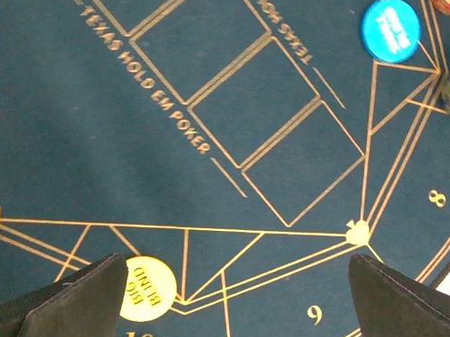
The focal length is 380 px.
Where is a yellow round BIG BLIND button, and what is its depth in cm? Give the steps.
Location: (152, 284)
Opposite edges: (146, 321), (153, 258)
Size in pixels = √((153 − 146)² + (321 − 258)²) = 63 px
True size ≈ 4.9 cm
Distance from the camera = focal length × true size ÷ size in pixels = 380 × 4.9 ÷ 63 = 29.6 cm
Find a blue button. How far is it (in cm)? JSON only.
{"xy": [391, 28], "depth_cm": 30.9}
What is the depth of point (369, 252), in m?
0.330
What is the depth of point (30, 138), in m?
0.272
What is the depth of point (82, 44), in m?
0.273
